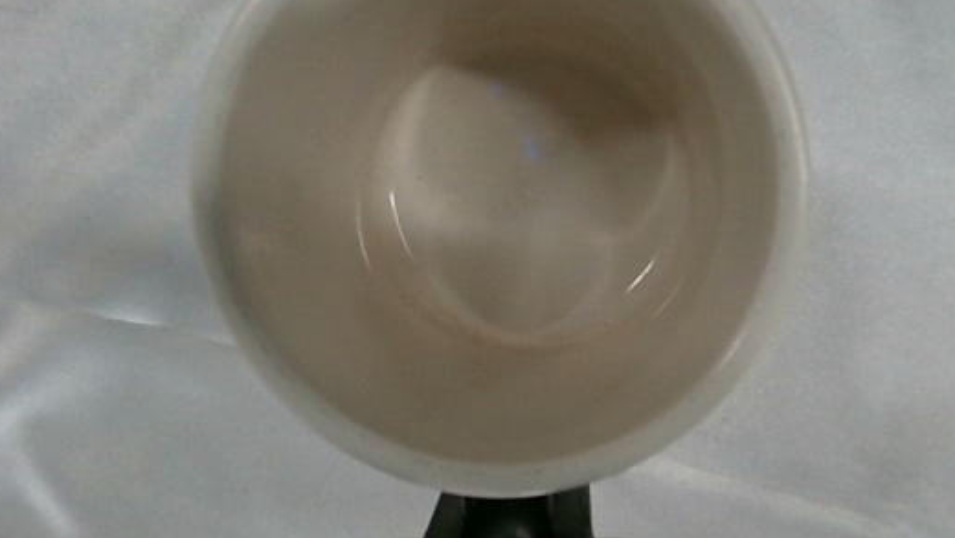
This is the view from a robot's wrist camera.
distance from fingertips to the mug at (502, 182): 8.0 centimeters
